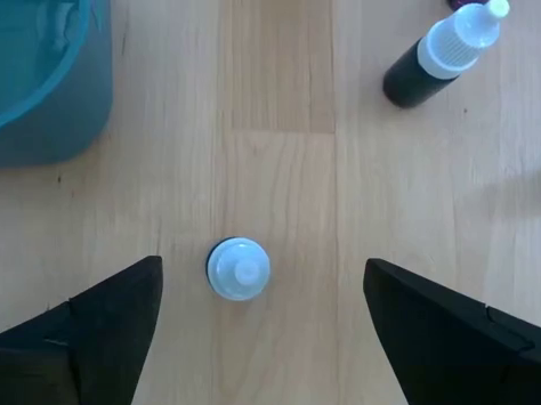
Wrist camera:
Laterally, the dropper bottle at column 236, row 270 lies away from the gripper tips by 8 millimetres left.
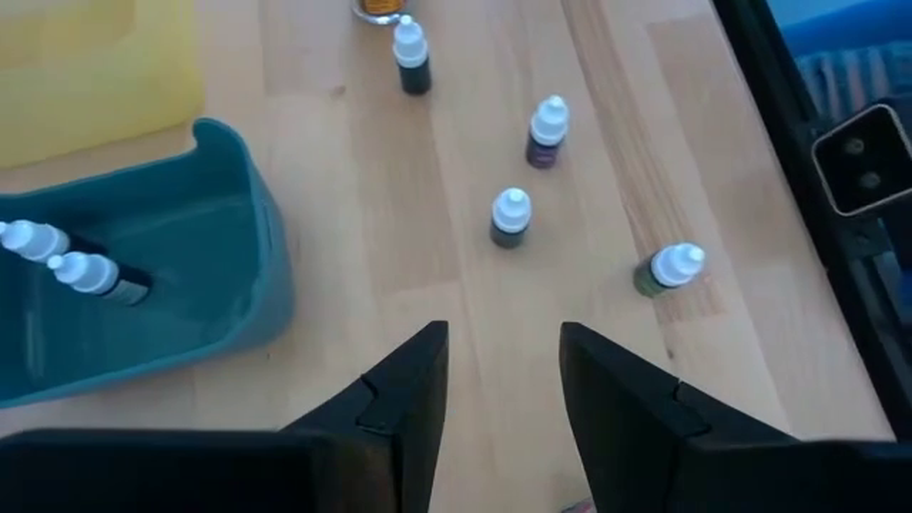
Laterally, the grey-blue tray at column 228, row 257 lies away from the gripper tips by 134 millimetres left.
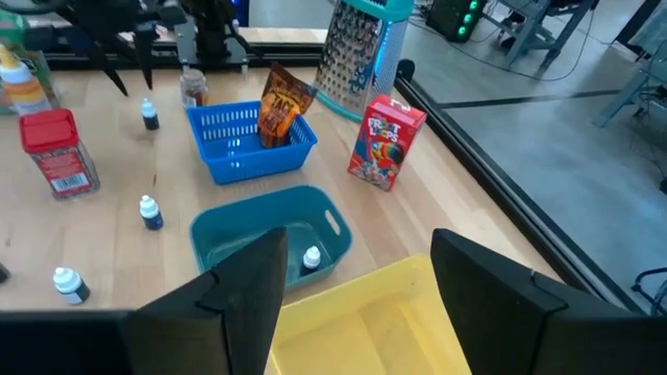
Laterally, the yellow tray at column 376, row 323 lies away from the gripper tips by 38 millimetres right.
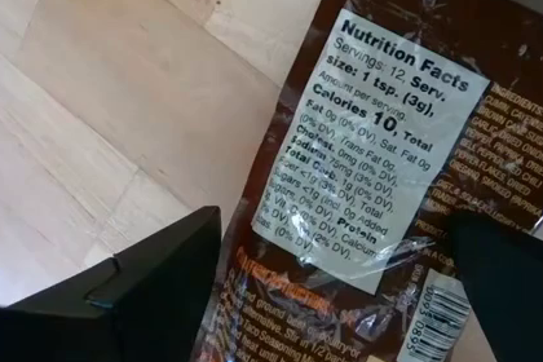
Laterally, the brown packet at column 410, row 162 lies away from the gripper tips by 15 millimetres right.
